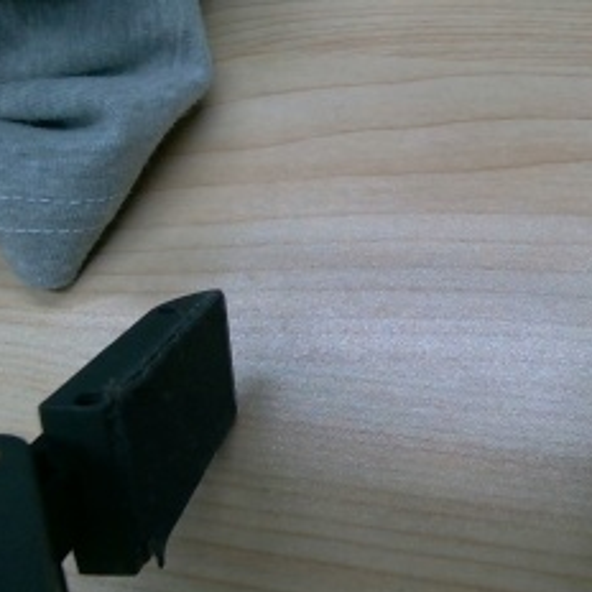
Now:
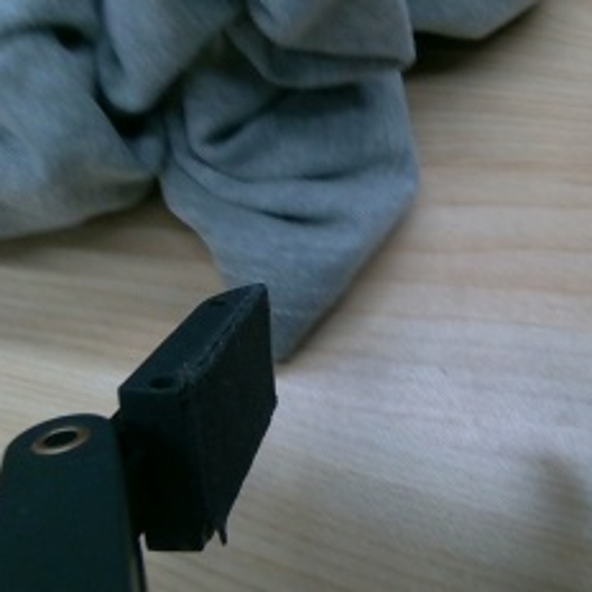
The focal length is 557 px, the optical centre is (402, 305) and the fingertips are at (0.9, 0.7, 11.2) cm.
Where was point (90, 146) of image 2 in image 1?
out of view
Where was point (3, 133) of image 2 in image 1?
out of view
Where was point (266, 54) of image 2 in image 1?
out of view
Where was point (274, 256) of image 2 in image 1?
[13, 166]
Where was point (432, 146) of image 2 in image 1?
[242, 33]
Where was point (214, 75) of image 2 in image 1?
out of view
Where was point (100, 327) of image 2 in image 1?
out of view
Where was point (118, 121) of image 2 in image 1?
out of view
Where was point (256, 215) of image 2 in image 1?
out of view
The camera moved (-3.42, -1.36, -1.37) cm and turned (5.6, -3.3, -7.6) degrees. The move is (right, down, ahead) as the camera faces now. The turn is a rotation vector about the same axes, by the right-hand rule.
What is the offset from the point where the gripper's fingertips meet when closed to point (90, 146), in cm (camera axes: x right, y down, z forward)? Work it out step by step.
Same point in image 1: out of view, so can't triangulate
Estimated depth: about 13.5 cm
Right of the camera = (x - centre x) * depth / focal length = (90 - 402) * 13.5 / 557 = -7.6 cm
Down from the camera = (y - centre y) * depth / focal length = (146 - 305) * 13.5 / 557 = -3.9 cm
Offset = (right, down, depth) - fingertips = (-7.6, -3.9, 13.5) - (0.9, 0.7, 11.2) = (-8.5, -4.6, 2.3) cm
Between the fingers? no
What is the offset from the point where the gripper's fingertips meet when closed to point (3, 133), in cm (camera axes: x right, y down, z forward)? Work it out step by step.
Same point in image 1: out of view, so can't triangulate
Estimated depth: about 13.4 cm
Right of the camera = (x - centre x) * depth / focal length = (3 - 402) * 13.4 / 557 = -9.6 cm
Down from the camera = (y - centre y) * depth / focal length = (133 - 305) * 13.4 / 557 = -4.1 cm
Offset = (right, down, depth) - fingertips = (-9.6, -4.1, 13.4) - (0.9, 0.7, 11.2) = (-10.5, -4.8, 2.2) cm
Between the fingers? no
